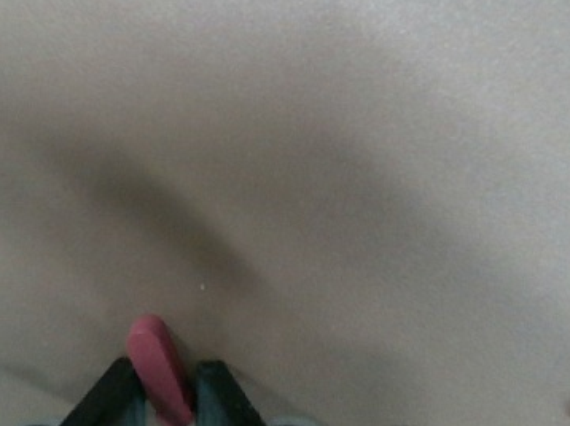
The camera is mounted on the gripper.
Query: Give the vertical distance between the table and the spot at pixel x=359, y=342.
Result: 0.0 cm
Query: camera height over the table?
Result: 13.3 cm
